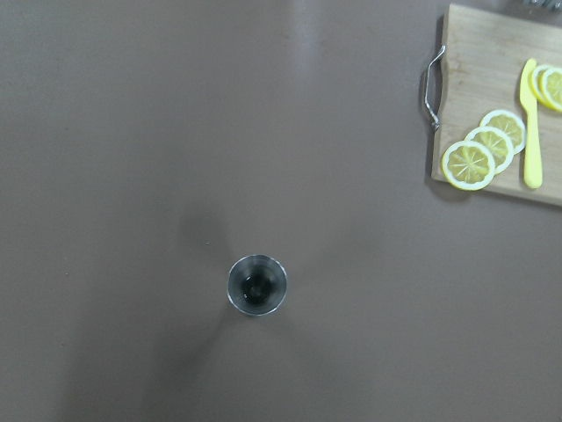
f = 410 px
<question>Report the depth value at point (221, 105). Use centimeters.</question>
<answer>48.2 cm from the camera.</answer>
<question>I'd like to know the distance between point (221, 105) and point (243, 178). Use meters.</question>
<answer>I'd say 0.094 m.</answer>
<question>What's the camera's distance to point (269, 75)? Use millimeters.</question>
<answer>Close to 498 mm.</answer>
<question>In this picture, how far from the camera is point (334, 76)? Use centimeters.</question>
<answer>The depth is 50.4 cm.</answer>
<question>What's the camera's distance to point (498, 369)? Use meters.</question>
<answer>I'd say 0.428 m.</answer>
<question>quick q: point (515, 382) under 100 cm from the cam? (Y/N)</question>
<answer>Y</answer>
